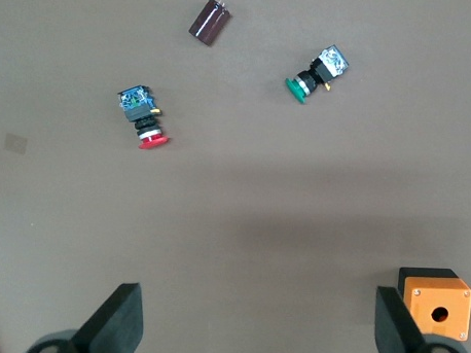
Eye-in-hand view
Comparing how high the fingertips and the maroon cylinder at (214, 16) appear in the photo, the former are lower.
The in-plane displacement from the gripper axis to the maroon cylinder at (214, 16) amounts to 7.8 centimetres left and 18.6 centimetres up.
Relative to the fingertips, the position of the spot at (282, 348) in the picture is lower.
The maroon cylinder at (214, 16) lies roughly 41.0 centimetres from the fingertips.
